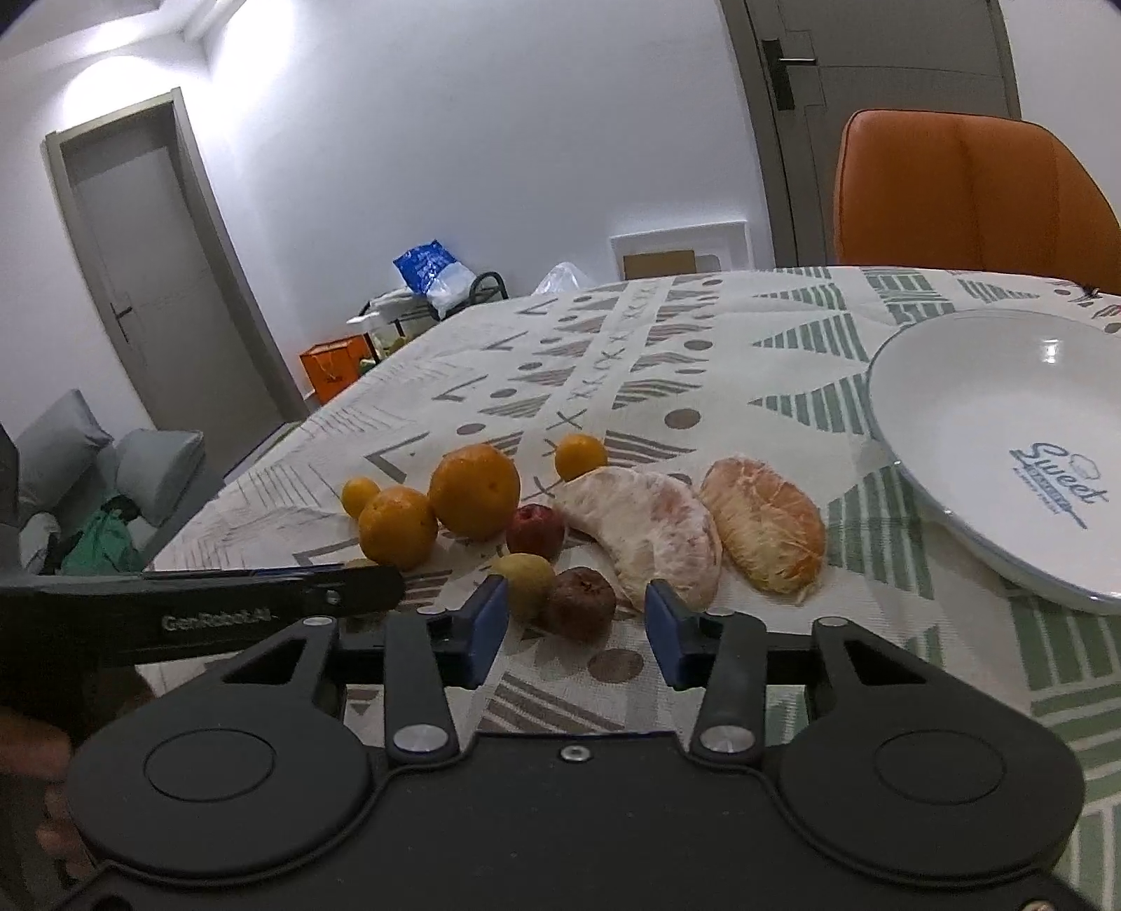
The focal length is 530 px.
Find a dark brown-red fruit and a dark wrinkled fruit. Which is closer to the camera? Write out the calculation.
Dark brown-red fruit: at (534, 530), depth: about 21.2 cm
Dark wrinkled fruit: at (578, 612), depth: about 17.1 cm
Depths: 17.1 < 21.2
Closer to the camera: dark wrinkled fruit
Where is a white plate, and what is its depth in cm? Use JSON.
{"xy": [998, 413], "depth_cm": 19.5}
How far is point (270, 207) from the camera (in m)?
2.053
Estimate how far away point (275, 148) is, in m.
1.834
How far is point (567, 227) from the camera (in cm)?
169.3
